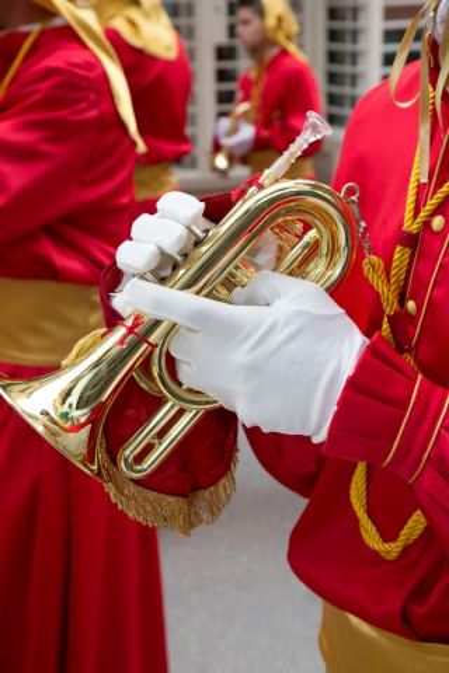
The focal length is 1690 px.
depth of the white glove seen at 261,351
Use meters. Digits only.
Answer: 1.28
How far from the camera would you say the surface at 317,293 is in meters? Digits only.
Answer: 1.31
Depth reading at the surface at 110,283 in meters? Digits only.
Answer: 1.41
